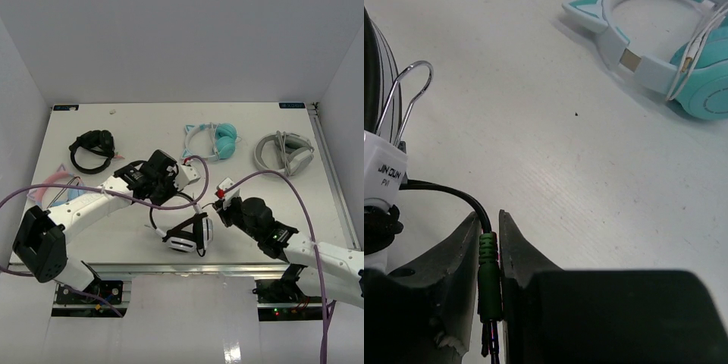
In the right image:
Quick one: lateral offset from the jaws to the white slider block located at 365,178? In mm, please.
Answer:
45 mm to the left.
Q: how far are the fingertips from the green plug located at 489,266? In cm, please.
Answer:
About 3.5 cm.
